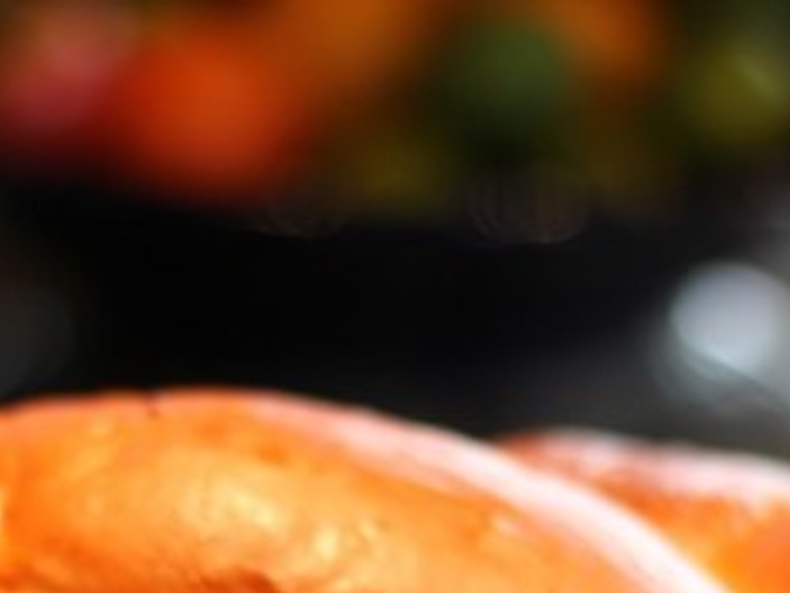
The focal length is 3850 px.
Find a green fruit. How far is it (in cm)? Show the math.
Location: (503, 86)
Endpoints: (459, 28), (554, 144)
Apparent size = sqrt((554 - 459)**2 + (144 - 28)**2) = 150 px
True size ~ 6.3 cm
Depth = focal length * true size / apparent size = 3850 * 6.3 / 150 = 161.7 cm
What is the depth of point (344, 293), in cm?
161.2
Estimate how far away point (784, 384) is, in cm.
173.5
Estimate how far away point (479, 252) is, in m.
1.59
